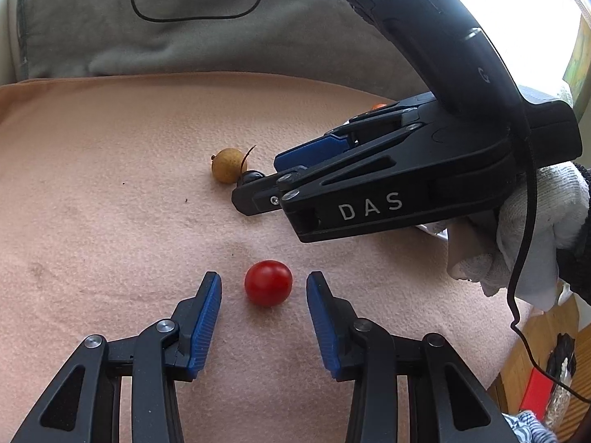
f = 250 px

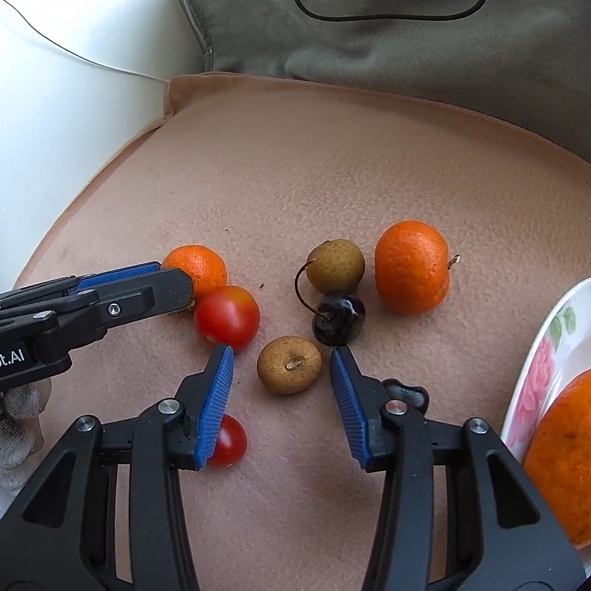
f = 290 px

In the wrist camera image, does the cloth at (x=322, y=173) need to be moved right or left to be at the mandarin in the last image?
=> left
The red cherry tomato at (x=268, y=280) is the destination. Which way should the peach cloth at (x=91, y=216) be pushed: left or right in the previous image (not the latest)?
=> right
